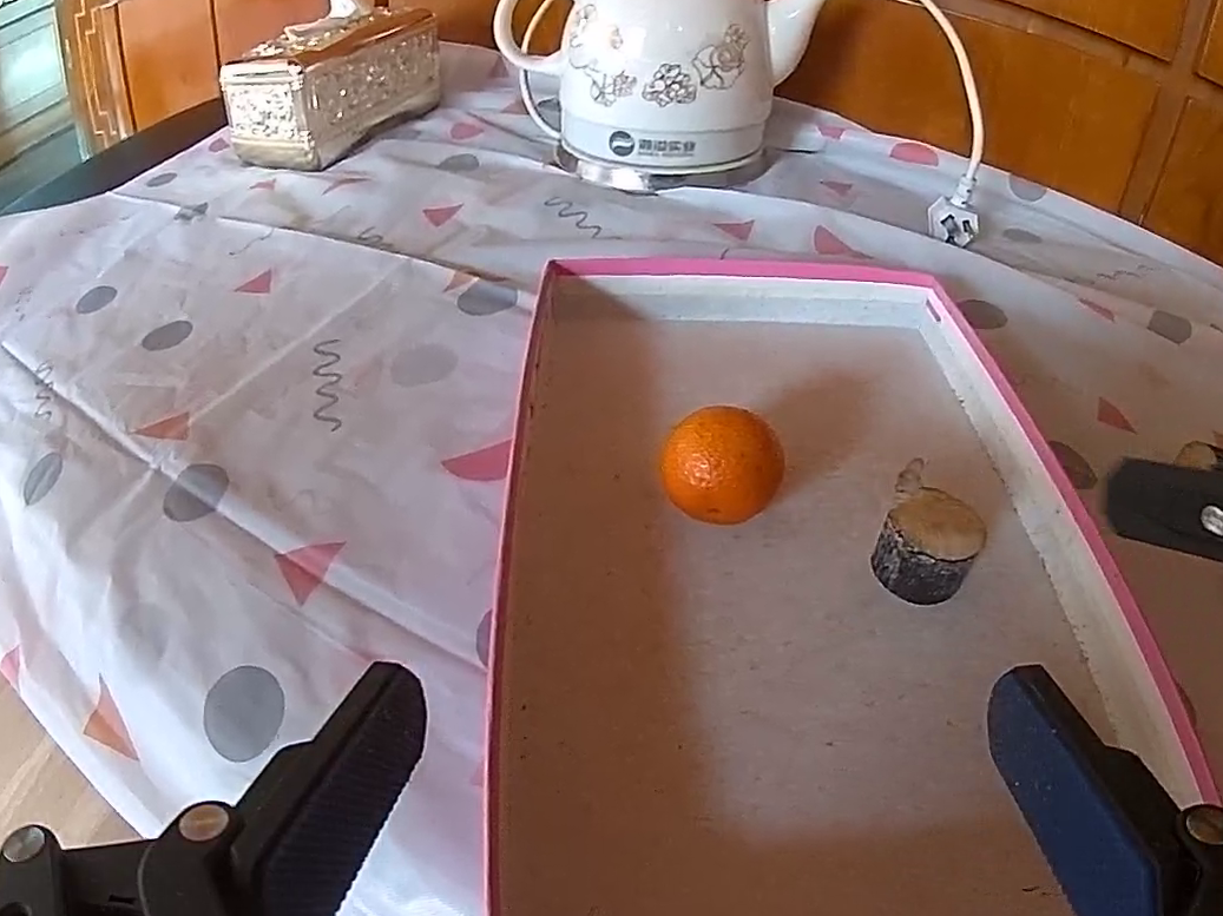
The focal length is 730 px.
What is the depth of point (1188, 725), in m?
0.167
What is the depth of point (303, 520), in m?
0.231
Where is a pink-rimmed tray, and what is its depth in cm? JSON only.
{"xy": [754, 824], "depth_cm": 17.2}
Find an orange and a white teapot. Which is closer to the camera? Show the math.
Orange: at (721, 462), depth: about 22.3 cm
White teapot: at (668, 63), depth: about 40.1 cm
Depths: 22.3 < 40.1
Closer to the camera: orange
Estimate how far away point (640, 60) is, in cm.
40.1
